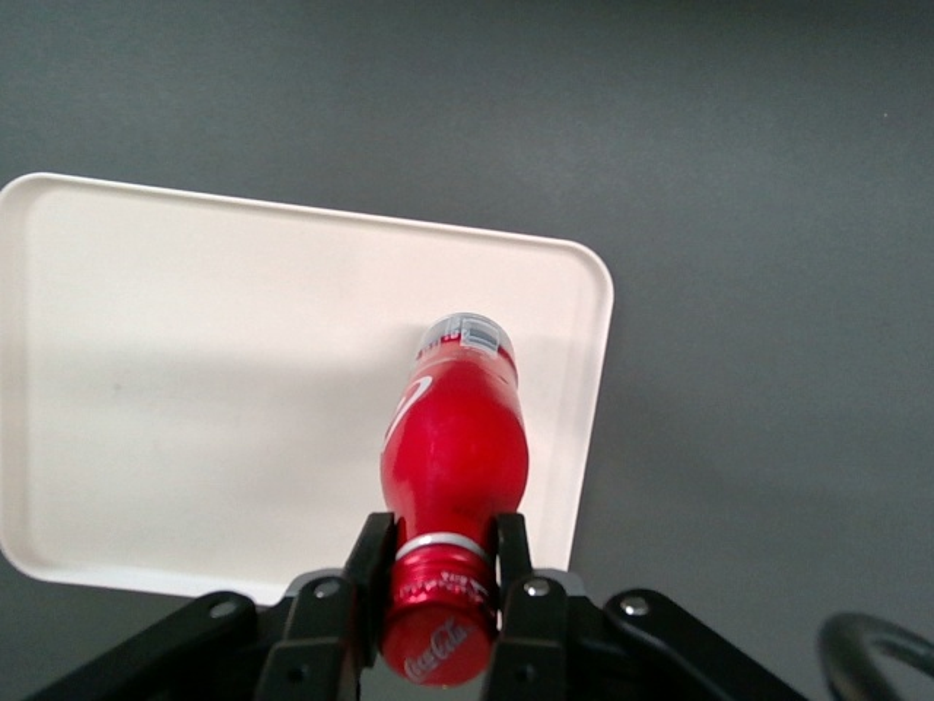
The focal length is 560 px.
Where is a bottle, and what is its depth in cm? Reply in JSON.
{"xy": [456, 449], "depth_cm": 16.1}
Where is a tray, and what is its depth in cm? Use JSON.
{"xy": [206, 349], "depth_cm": 36.0}
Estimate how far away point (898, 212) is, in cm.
35.8
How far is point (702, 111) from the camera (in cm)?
34.4
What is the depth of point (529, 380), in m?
0.370
